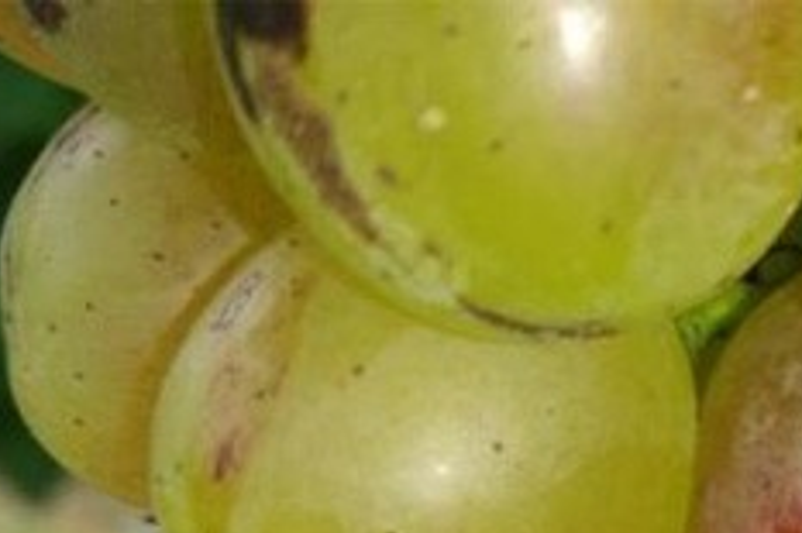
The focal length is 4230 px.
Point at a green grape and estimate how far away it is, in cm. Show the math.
Position in the image: (414, 486)
Edge pixels: (153, 445), (683, 527)
Size in pixels = √((683 − 153)² + (527 − 445)²) = 536 px
True size ≈ 2.1 cm
Distance from the camera = focal length × true size ÷ size in pixels = 4230 × 2.1 ÷ 536 = 16.6 cm
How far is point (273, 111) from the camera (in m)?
0.155
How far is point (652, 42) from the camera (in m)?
0.154
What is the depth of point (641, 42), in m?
0.154
